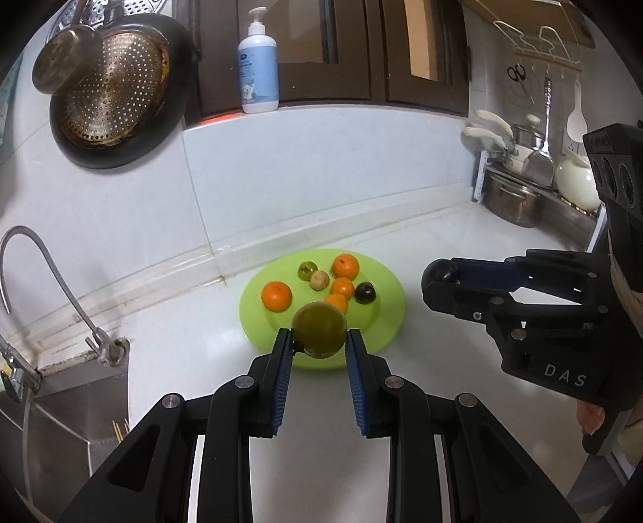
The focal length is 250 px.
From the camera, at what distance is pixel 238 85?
0.986 feet

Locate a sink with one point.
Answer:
(80,402)

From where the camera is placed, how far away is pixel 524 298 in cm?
30.7

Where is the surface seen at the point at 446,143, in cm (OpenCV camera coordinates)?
(31.0, -31.4, 48.3)

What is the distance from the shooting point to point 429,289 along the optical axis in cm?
13.2

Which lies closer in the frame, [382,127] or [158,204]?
[158,204]

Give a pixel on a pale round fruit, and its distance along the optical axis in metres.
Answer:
[320, 279], 0.339 metres

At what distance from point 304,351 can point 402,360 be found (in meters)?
0.185

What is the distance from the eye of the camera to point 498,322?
0.089 meters

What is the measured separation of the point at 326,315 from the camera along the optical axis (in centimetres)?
11.6

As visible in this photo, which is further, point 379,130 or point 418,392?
point 379,130

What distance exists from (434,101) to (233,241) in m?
0.594

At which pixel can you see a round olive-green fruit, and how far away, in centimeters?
[320, 330], 11.2 centimeters

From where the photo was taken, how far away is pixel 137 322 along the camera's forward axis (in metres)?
0.320

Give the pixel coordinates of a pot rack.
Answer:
[550, 195]

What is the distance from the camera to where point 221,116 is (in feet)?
0.965

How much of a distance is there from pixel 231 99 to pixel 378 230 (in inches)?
14.75

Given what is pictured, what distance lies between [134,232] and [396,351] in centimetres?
39.9

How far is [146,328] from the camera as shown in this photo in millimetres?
309

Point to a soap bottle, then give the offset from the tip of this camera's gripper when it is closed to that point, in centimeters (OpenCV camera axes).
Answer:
(259, 68), offset (-8.4, -32.7, 12.5)

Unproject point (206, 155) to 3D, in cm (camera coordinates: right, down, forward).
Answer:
(-15.8, -16.5, 29.3)

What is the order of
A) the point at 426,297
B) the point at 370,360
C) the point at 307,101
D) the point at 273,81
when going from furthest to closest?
the point at 307,101, the point at 273,81, the point at 426,297, the point at 370,360

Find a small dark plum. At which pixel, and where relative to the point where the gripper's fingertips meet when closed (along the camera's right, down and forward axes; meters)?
(365, 293), offset (0.060, -0.009, 0.183)
